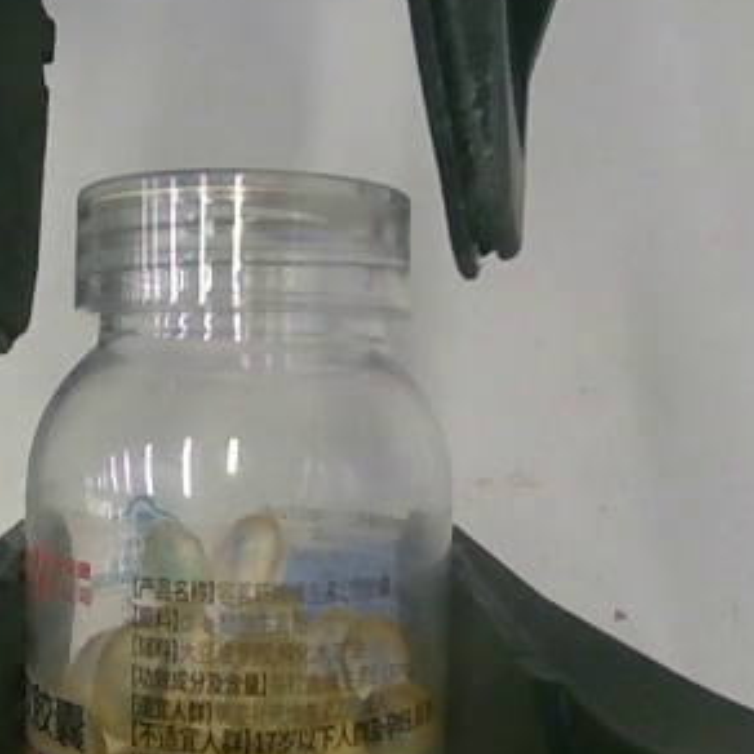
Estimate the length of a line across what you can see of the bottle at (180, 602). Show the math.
Actual size ≈ 4.6 cm
Edges: (29, 602), (445, 602)
Size in the image = 445 - 29 = 416 px
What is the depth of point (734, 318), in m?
0.357
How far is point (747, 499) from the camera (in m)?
0.331
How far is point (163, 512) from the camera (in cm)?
10.2
